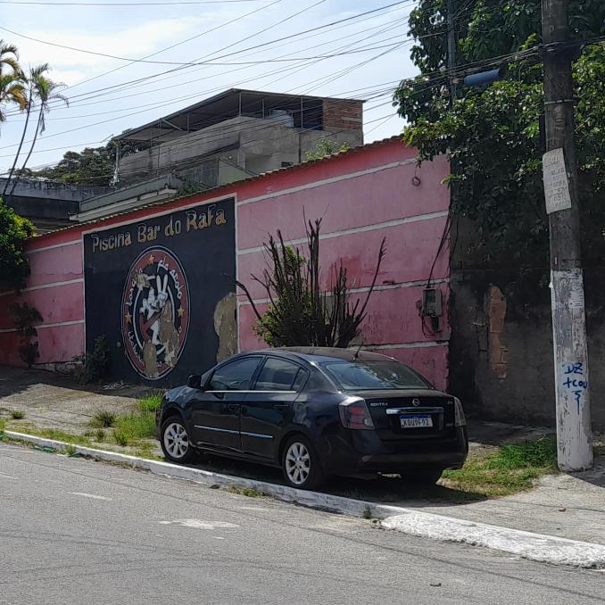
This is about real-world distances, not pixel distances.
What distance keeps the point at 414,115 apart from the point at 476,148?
31.3ft

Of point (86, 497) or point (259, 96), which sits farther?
point (259, 96)

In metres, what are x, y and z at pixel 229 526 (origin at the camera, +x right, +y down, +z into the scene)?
(-0.64, 1.98, 10.34)

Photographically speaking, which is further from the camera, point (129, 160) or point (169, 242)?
point (129, 160)

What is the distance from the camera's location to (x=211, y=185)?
117 feet

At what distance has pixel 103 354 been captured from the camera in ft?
79.2

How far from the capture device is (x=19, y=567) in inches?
311

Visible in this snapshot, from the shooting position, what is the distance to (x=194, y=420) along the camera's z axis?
14.3 metres

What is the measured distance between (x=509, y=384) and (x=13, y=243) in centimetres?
1401

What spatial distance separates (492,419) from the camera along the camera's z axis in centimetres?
1649

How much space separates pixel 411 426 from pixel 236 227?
958cm

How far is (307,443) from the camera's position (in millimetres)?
12460

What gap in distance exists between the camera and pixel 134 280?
23773 millimetres

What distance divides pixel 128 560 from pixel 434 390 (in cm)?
525

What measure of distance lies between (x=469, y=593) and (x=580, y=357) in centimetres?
545

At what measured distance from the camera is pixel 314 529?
10565mm

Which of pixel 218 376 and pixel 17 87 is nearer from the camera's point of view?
pixel 218 376

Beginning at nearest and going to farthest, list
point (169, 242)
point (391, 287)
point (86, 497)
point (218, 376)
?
1. point (86, 497)
2. point (218, 376)
3. point (391, 287)
4. point (169, 242)

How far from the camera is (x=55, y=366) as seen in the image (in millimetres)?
25996

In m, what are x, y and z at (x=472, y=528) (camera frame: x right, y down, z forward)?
(1.51, 2.02, 10.55)

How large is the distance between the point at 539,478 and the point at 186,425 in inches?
168

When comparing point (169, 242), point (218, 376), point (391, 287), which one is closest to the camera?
point (218, 376)

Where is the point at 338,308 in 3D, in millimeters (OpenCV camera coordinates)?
(529, 97, 17846)
